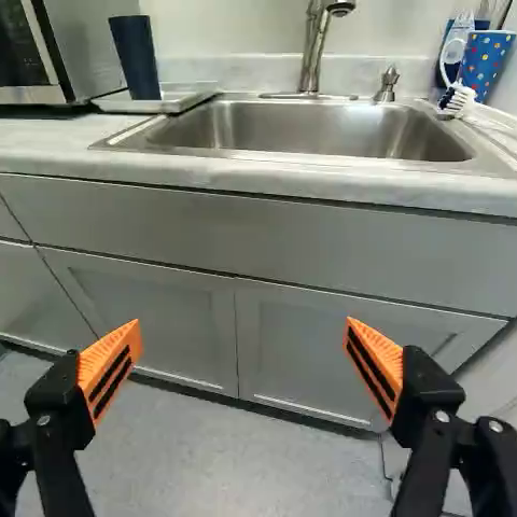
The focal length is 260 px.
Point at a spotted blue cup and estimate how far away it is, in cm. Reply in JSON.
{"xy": [487, 49], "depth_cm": 50.1}
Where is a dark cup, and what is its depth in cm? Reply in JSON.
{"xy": [130, 31], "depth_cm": 52.7}
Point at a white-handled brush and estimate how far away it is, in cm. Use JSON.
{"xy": [457, 102], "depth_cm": 47.2}
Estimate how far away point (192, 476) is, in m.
0.774
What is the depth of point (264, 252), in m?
0.421
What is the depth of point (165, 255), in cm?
48.2
